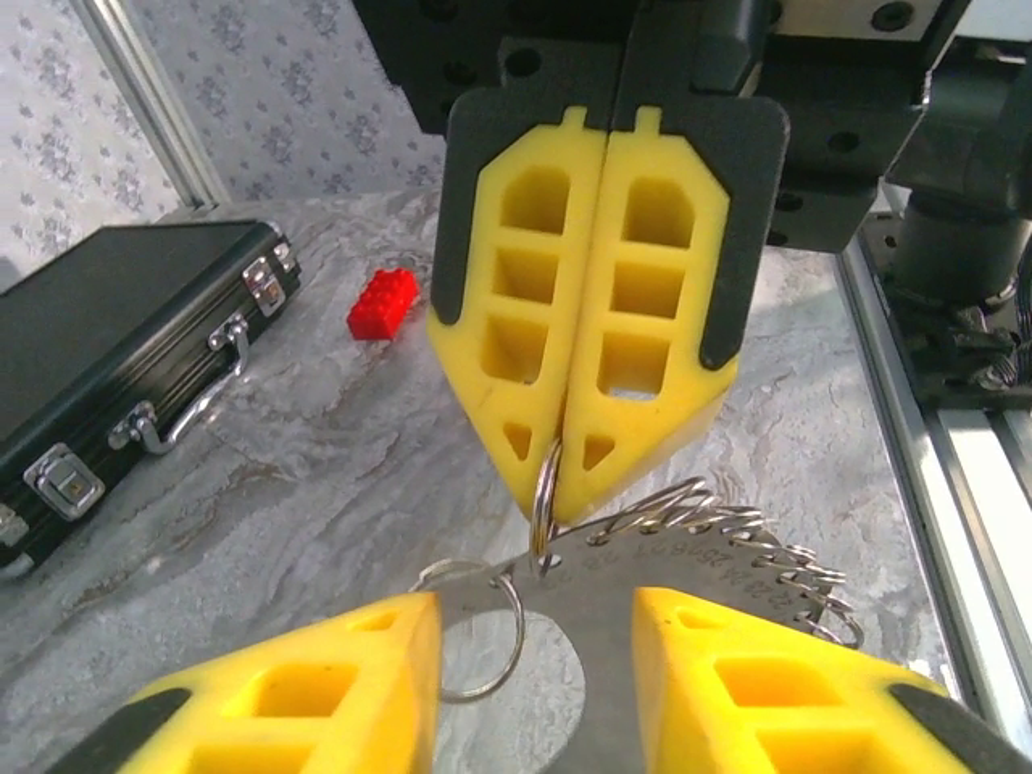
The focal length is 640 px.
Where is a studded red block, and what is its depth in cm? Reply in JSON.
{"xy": [374, 318], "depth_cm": 45.8}
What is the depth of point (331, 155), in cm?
76.5
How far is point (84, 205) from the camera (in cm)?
68.0
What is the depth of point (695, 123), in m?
0.093
